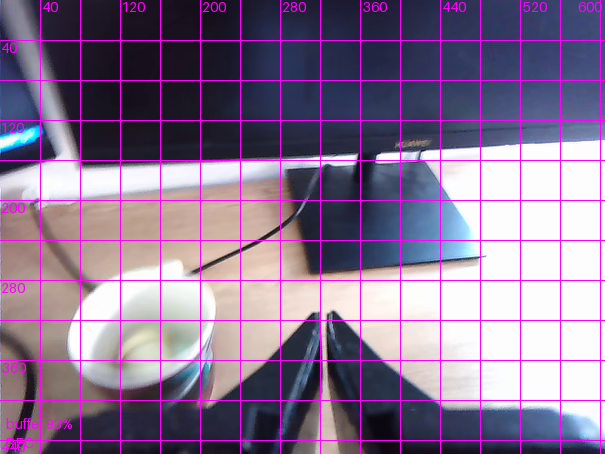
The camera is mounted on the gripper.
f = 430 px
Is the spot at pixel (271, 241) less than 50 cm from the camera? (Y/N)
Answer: Y
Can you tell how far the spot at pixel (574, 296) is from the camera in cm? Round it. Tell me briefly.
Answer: 34 cm from the camera.
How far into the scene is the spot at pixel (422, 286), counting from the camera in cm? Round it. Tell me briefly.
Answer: About 34 cm.
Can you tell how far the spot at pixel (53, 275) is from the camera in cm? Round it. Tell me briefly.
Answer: I'd say 36 cm.
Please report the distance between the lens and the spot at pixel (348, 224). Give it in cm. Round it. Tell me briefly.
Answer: That's 39 cm.
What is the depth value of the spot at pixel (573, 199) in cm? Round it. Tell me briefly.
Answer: I'd estimate 45 cm.
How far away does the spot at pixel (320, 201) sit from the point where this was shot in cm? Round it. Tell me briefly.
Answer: 41 cm from the camera.
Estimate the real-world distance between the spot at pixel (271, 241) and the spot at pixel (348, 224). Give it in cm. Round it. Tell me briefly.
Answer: Straight line: 7 cm.
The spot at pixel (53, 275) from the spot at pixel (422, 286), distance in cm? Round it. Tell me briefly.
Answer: I get 30 cm.
